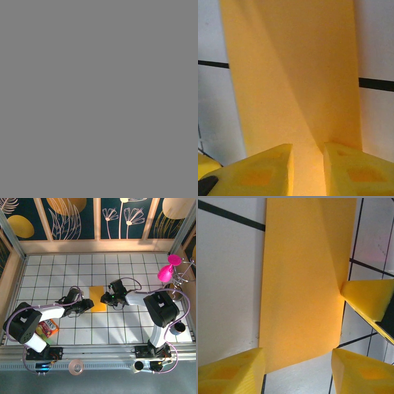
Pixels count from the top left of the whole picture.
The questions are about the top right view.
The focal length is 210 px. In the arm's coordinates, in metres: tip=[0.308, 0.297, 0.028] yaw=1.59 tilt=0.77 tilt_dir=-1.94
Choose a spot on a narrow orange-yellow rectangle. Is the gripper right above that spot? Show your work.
Narrow orange-yellow rectangle: at (288, 42)
Going straight down, the gripper lands at: (327, 141)
Gap right in the picture: about -0.022 m
Gap up in the picture: about 0.047 m
Picture right, in the arm's axes = (cos(yaw), sin(yaw)) = (cos(1.59), sin(1.59)) = (-0.019, 1.000)
Picture up, in the arm's axes = (-sin(yaw), cos(yaw)) = (-1.000, -0.019)
Move = gap right * picture right + gap up * picture up = -0.022 * (-0.019, 1.000) + 0.047 * (-1.000, -0.019) = (-0.047, -0.023) m
New position = tip + move = (0.308, 0.297) + (-0.047, -0.023) = (0.261, 0.274) m
Length of the move = sqrt((-0.047)^2 + (-0.023)^2) = 0.052 m
Lined up (within 0.02 m)? 0.052 >= 0.02, so no
